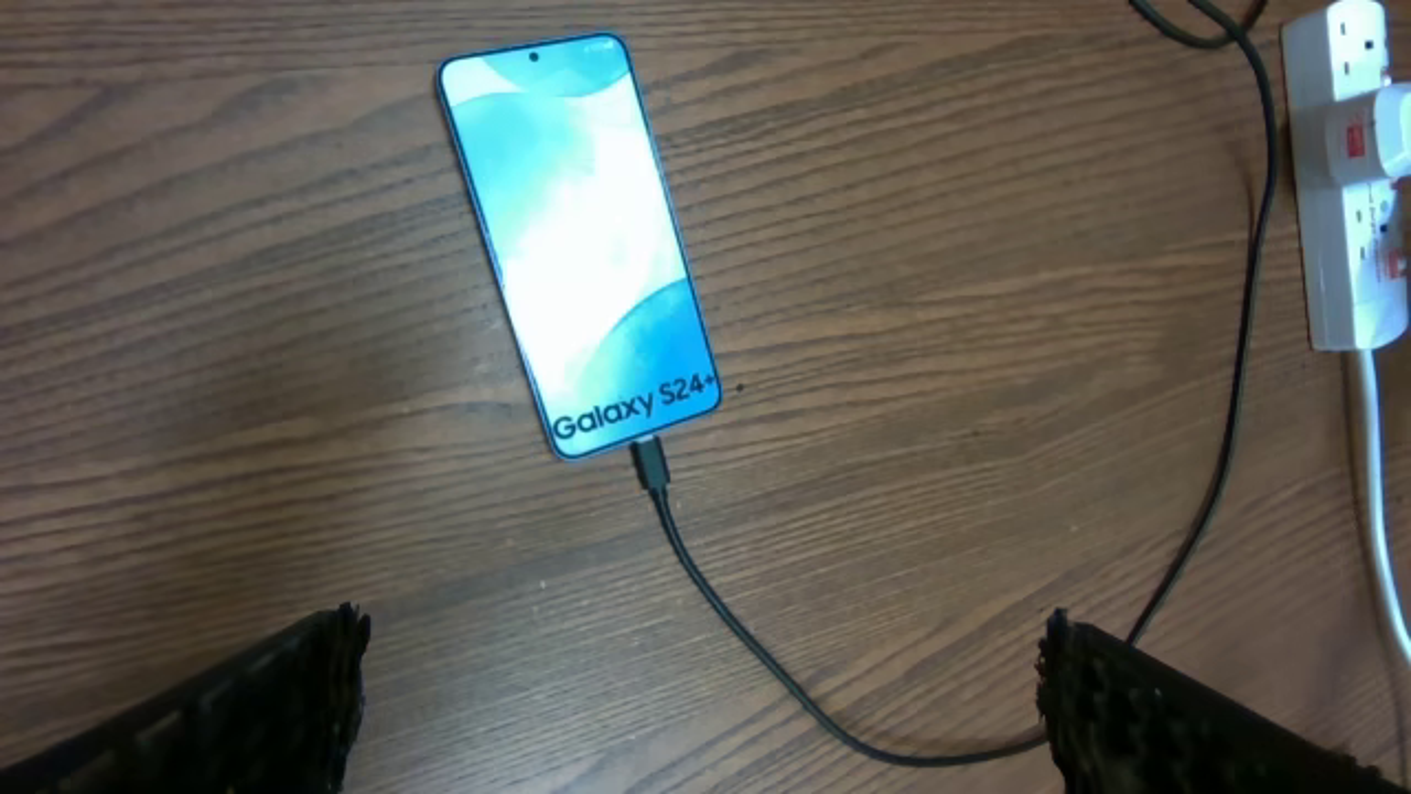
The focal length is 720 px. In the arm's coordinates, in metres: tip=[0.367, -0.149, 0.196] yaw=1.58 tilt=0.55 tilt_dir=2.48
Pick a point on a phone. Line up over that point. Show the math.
Phone: pixel (545, 111)
Spot straight below the gripper: (520, 466)
Gap right in the image ~ 0.008 m
Gap up in the image ~ 0.138 m
Image right, in the arm's axes = (cos(yaw), sin(yaw)) = (cos(1.58), sin(1.58)) = (-0.009, 1.000)
Image up, in the arm's axes = (-sin(yaw), cos(yaw)) = (-1.000, -0.009)
Move = gap right * image right + gap up * image up = 0.008 * (-0.009, 1.000) + 0.138 * (-1.000, -0.009) = (-0.138, 0.007) m
Goal = tip + move = (0.367, -0.149) + (-0.138, 0.007) = (0.229, -0.142) m
Length of the move = sqrt((-0.138)**2 + 0.007**2) = 0.138 m
Lined up to begin with (within 0.02 m)? 0.138 >= 0.02, so no
